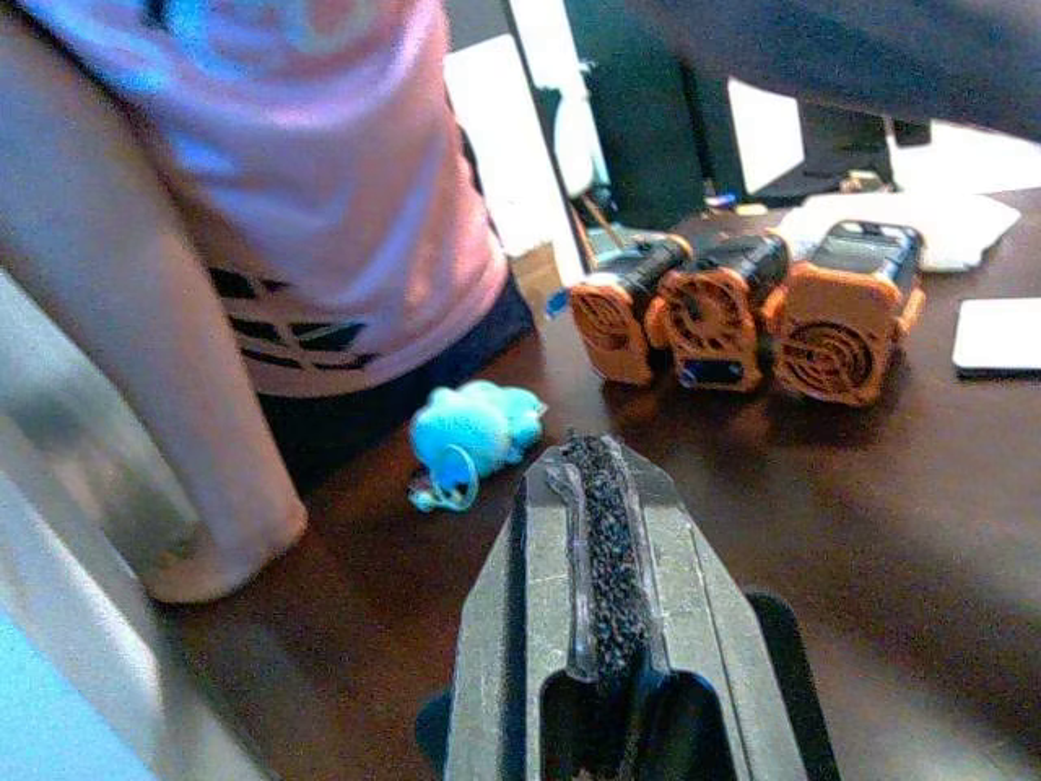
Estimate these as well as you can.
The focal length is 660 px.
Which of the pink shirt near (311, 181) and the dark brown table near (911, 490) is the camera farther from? the pink shirt
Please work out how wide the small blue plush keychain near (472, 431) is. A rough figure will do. about 8 cm
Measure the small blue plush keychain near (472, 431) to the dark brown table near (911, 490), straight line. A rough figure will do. about 26 cm
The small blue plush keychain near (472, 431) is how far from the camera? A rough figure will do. about 45 cm
